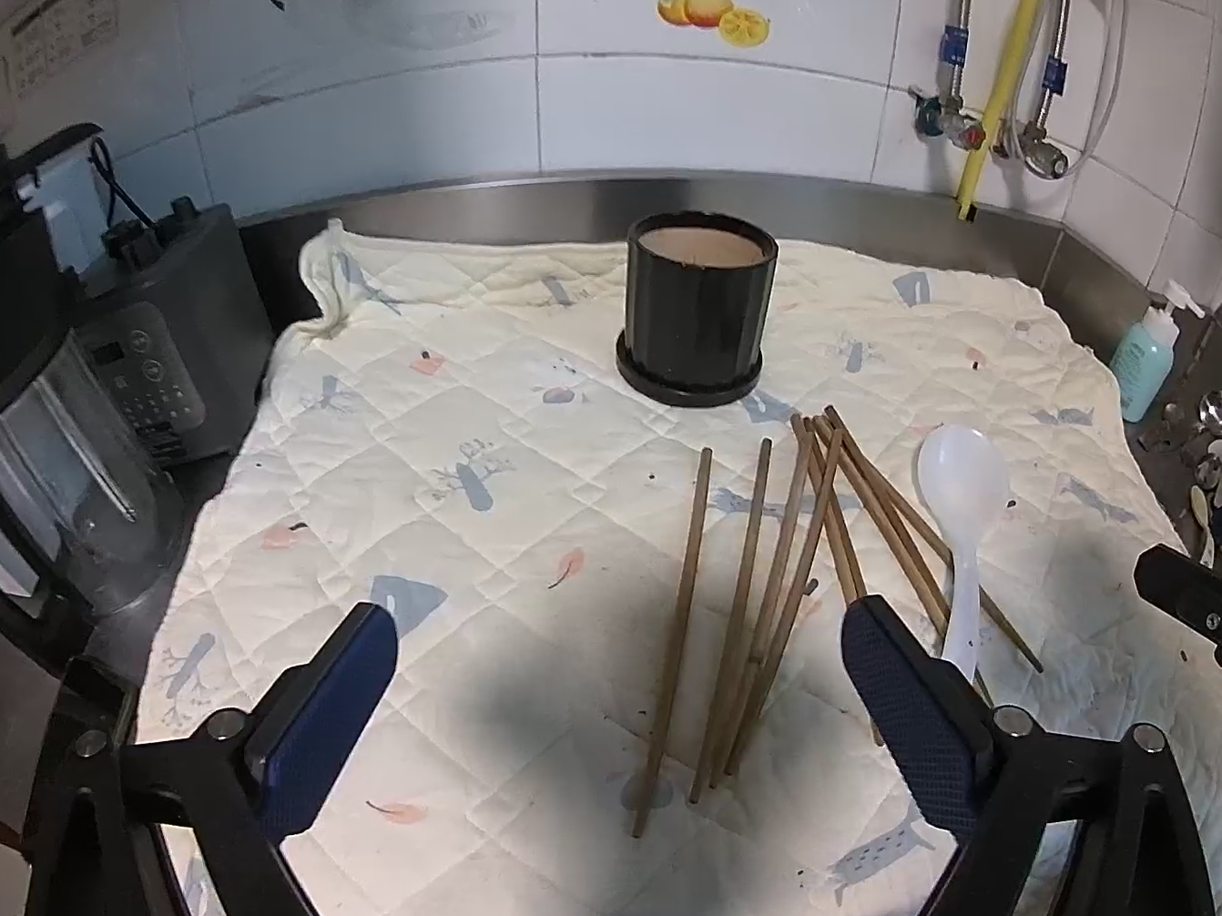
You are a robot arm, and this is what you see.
Q: please estimate depth for the black cup
A: approx. 33.1 centimeters
Q: The black cup — how wide is it in reality?
A: approx. 9.6 centimeters
Q: Give me the range from the camera to the quilted cloth.
A: approx. 35.8 centimeters
